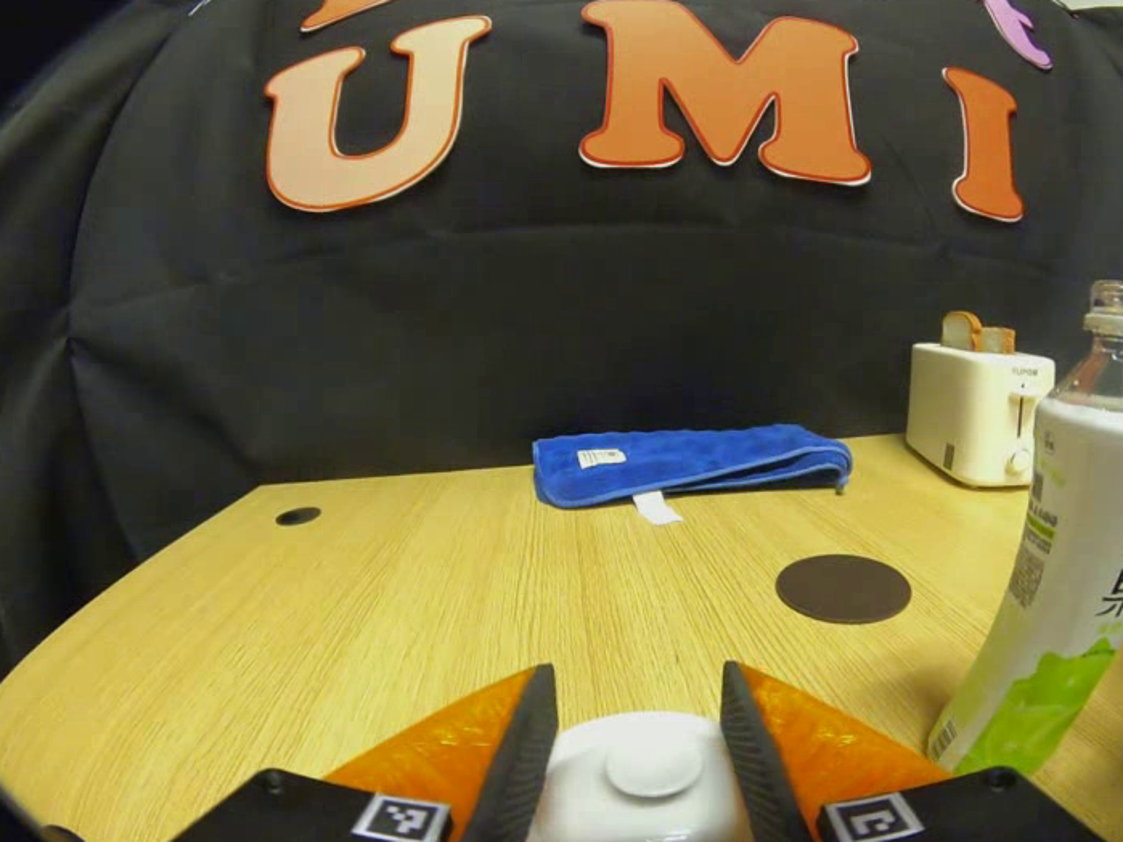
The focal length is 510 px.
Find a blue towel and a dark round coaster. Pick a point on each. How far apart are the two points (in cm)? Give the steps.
Blue towel: at (606, 465), depth ≈ 57.1 cm
Dark round coaster: at (842, 590), depth ≈ 33.3 cm
Offset across the image ≈ 20.4 cm
Depth offset = 57.1 - 33.3 = 23.8 cm
Straight-line distance = sqrt(offset across the image^2 + depth offset^2) = sqrt(20.4^2 + 23.8^2) = 31.3 cm
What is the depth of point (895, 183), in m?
0.498
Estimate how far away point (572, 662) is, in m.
0.280
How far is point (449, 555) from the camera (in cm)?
43.5
